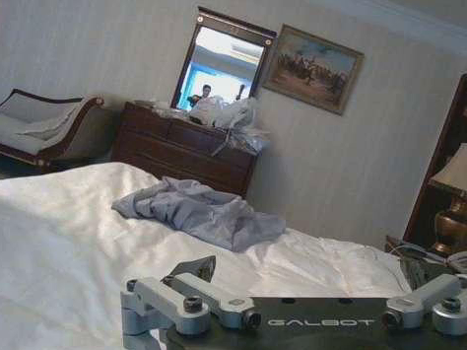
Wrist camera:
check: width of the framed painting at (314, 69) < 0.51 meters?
nope

